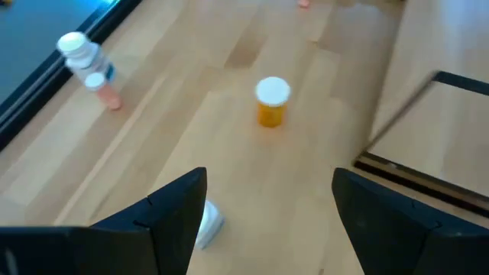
(1) Please tell me the depth of the white cap seen at (272,91) as seen from the camera. Answer in mm. Just the number.
Solution: 324
(2) How wide is the white cap seen at (272,91), for grasping purposes? Answer in mm. Just the number.
Solution: 45
(3) Depth reading at the white bottle seen at (87,61)? Answer in mm. Just the number.
Solution: 364
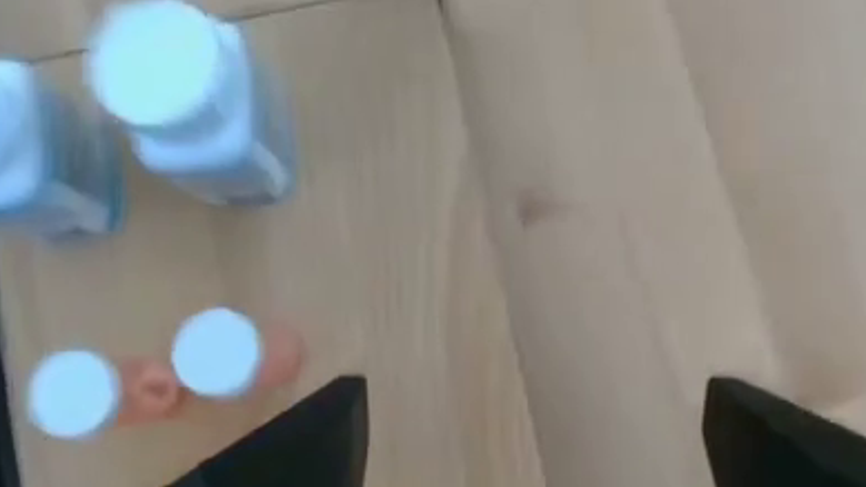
(4) Please tell me the depth of the round white-capped bottle seen at (179,81) as seen from the camera. Answer in mm. Just the number.
Solution: 207
(5) How wide is the round white-capped bottle seen at (179,81), for grasping purposes? Answer in mm. Just the number.
Solution: 46
